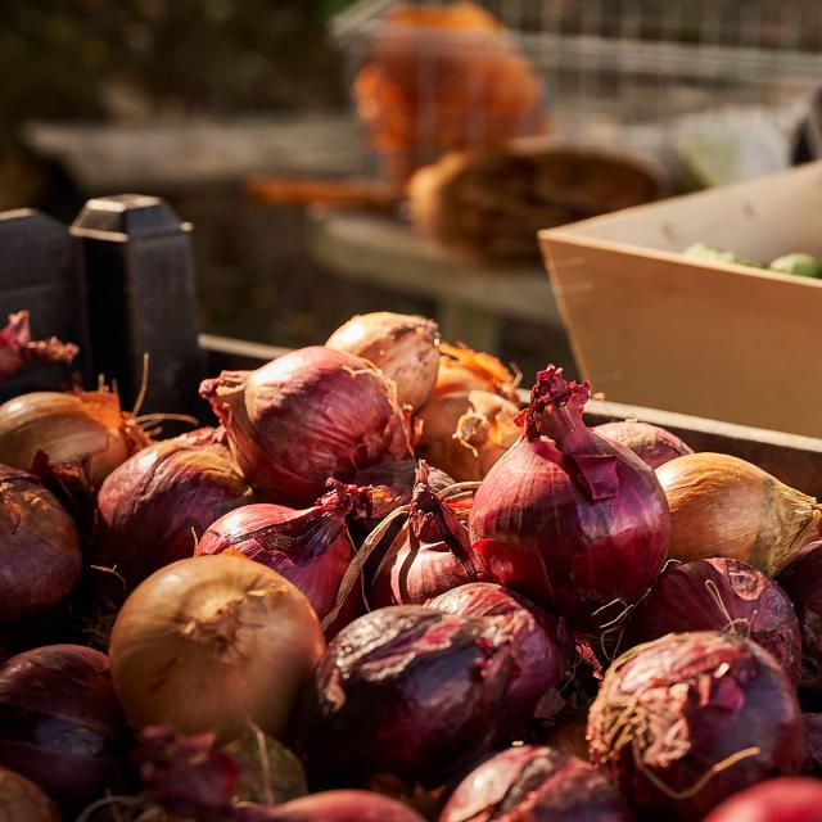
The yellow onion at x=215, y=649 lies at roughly 56 centimeters from the camera.
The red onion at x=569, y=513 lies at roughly 62 centimeters from the camera.
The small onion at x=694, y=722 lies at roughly 55 centimeters from the camera.
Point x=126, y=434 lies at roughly 79 centimeters from the camera.
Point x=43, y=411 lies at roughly 78 centimeters from the camera.
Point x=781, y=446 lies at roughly 79 centimeters from the camera.
